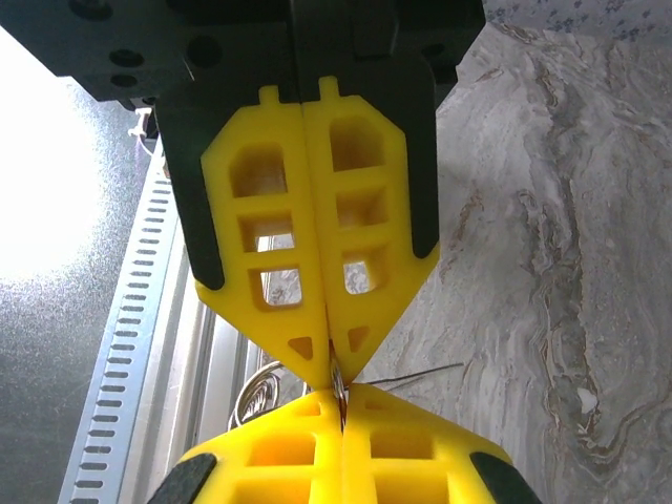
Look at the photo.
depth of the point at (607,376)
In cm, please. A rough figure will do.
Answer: 38 cm.
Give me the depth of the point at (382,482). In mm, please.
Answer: 59 mm.
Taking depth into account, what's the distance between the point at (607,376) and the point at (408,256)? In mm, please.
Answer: 392 mm.
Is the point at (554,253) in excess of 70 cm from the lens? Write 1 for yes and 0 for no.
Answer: 0
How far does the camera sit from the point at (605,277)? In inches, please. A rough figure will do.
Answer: 17 in.
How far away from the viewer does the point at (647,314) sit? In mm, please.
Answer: 411 mm.
